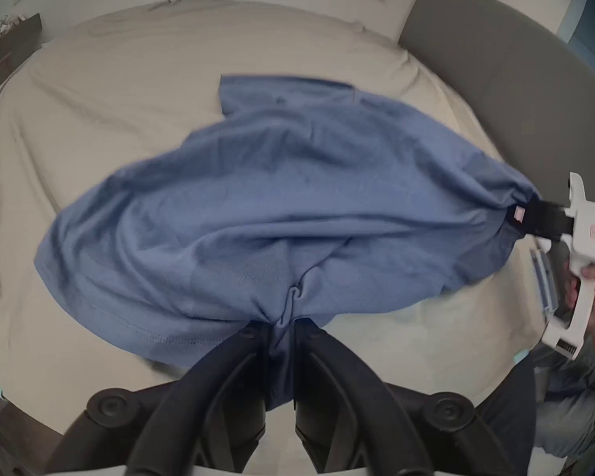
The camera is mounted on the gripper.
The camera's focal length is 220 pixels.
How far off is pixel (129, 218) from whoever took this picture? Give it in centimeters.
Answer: Estimated at 15.6 centimeters.
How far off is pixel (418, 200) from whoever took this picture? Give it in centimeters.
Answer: Estimated at 21.7 centimeters.
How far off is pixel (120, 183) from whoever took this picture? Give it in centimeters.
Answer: Estimated at 15.9 centimeters.
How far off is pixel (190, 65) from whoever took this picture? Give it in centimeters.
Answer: Estimated at 29.6 centimeters.
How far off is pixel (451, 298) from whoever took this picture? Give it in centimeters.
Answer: Estimated at 22.9 centimeters.
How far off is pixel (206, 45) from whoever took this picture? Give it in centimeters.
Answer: Estimated at 34.7 centimeters.
